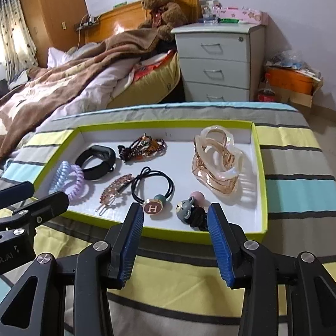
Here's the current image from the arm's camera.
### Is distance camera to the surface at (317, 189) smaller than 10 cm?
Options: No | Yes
No

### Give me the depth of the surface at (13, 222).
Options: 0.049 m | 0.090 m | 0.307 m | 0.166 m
0.090 m

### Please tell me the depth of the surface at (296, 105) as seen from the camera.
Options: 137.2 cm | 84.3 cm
84.3 cm

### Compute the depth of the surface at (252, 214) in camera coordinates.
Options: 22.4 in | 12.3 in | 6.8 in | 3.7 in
6.8 in

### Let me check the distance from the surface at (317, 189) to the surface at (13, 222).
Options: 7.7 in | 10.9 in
10.9 in

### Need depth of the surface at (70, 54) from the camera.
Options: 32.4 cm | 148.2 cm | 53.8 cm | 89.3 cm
148.2 cm

